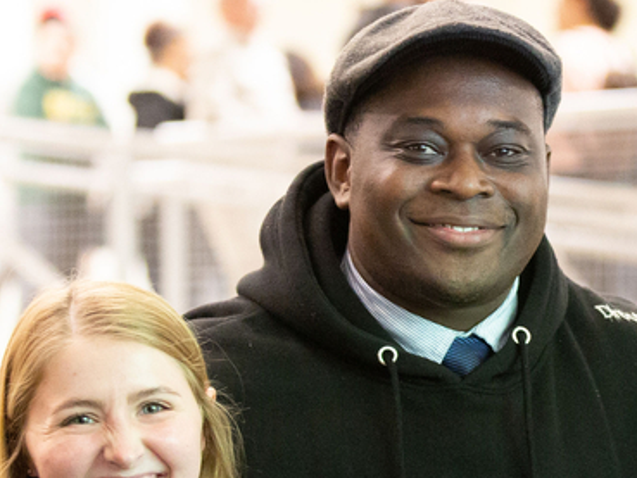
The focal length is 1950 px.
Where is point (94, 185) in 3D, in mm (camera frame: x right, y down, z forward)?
(-848, -202, 7373)

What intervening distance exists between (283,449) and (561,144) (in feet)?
14.5

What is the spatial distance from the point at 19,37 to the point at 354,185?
11.1m

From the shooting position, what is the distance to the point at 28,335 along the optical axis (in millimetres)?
2223

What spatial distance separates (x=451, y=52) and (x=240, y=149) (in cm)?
465

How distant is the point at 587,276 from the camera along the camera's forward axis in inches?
255

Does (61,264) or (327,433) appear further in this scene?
(61,264)

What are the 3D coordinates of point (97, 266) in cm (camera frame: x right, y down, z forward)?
(-85, 11, 747)

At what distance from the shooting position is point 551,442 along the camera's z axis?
2.35m

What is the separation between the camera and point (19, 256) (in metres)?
7.52

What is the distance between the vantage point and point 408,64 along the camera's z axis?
7.64ft

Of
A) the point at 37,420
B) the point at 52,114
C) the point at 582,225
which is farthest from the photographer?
the point at 52,114

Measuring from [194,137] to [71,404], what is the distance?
5.06 metres

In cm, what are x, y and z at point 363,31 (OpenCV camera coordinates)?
(6, -26, 246)

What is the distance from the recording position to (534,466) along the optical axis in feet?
7.60

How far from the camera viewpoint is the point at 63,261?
7.55 meters

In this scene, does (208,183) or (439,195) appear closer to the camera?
(439,195)

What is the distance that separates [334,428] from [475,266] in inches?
10.1

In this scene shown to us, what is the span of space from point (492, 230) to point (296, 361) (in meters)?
0.29

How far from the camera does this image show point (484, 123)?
2.31m

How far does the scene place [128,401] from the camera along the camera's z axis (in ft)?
7.05

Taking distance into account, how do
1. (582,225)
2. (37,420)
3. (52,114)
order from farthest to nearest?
(52,114)
(582,225)
(37,420)

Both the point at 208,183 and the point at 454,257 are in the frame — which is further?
the point at 208,183
